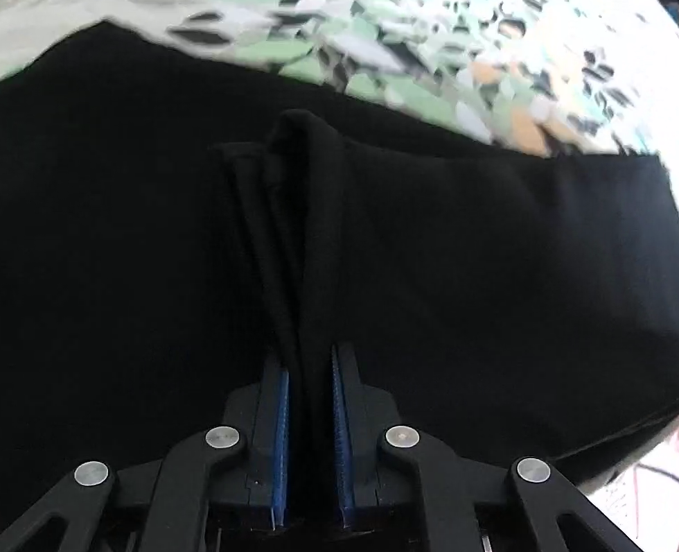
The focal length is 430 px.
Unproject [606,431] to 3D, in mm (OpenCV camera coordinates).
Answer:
(126, 75, 163)

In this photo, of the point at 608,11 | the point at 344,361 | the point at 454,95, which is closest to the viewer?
the point at 344,361

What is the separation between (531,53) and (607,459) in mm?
323

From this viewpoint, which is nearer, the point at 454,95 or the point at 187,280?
the point at 187,280

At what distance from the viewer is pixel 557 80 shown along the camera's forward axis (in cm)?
30.9

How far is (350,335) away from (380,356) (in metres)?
0.013

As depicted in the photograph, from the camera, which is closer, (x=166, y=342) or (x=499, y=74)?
(x=166, y=342)

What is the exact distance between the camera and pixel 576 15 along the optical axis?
1.299 ft

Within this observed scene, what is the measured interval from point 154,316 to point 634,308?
0.235 meters

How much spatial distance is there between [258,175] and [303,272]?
4.3cm

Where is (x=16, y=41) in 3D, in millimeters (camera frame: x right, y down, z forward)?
(-196, -141, 176)

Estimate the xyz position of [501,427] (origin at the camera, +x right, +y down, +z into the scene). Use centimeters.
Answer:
(6.4, 6.0, 15.3)

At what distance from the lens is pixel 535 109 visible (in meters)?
0.275

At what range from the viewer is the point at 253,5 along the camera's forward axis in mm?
239

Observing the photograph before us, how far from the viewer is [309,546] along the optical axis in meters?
0.130

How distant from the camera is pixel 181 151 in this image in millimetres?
153

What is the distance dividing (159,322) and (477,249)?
0.418 feet

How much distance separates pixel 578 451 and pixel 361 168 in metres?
0.156

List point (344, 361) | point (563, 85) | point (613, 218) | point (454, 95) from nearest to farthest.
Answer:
point (344, 361)
point (613, 218)
point (454, 95)
point (563, 85)

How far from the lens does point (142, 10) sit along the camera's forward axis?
0.213 meters

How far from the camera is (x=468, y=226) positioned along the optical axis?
0.176 metres

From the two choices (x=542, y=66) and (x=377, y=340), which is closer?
(x=377, y=340)

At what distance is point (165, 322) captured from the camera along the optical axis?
5.25 inches
